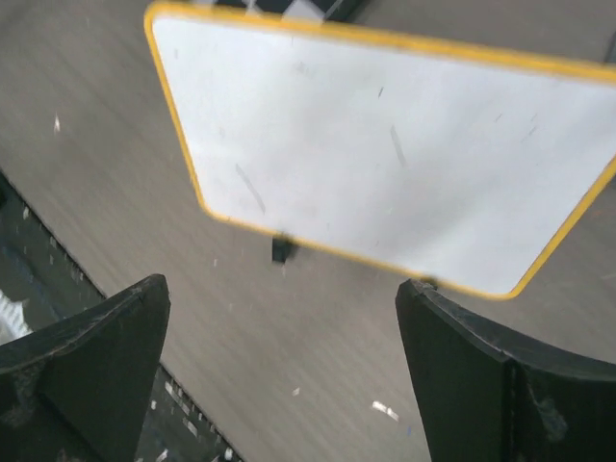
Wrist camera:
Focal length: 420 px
(1) wondering how long the whiteboard at (423, 153) is
Reply in plain English.
Solution: Measured end to end, the whiteboard at (423, 153) is approximately 0.297m.
(2) Range to the whiteboard at (423, 153)? Reply in plain English.
Solution: Looking through the camera, the whiteboard at (423, 153) is about 0.270m away.
